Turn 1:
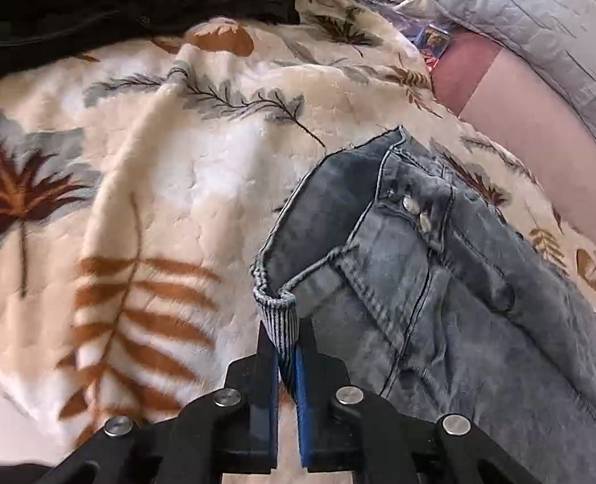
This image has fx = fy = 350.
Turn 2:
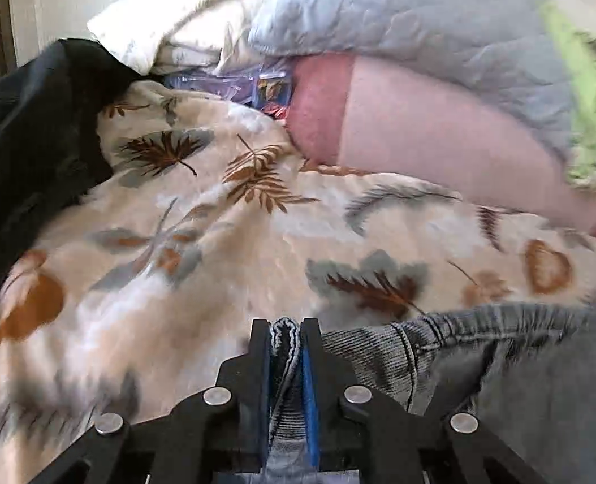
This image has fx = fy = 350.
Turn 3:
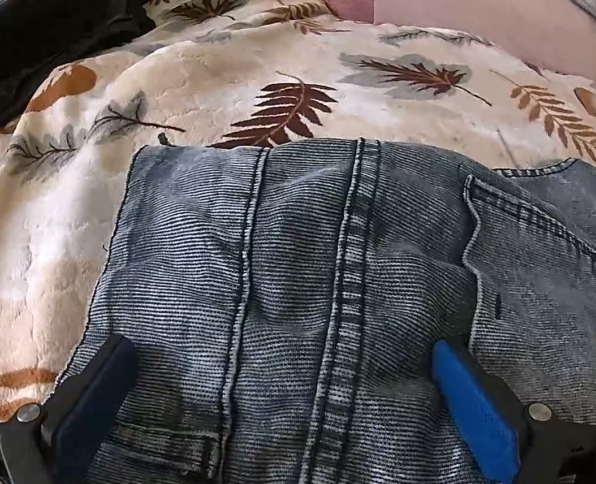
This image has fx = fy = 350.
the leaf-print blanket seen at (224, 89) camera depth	26cm.
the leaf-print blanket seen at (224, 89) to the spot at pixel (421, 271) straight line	22cm.
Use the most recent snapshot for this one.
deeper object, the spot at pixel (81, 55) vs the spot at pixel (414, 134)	The spot at pixel (81, 55).
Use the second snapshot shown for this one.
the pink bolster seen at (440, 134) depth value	54cm.
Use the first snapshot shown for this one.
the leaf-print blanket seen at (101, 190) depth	17cm.
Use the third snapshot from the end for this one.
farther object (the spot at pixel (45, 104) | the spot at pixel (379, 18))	The spot at pixel (379, 18).
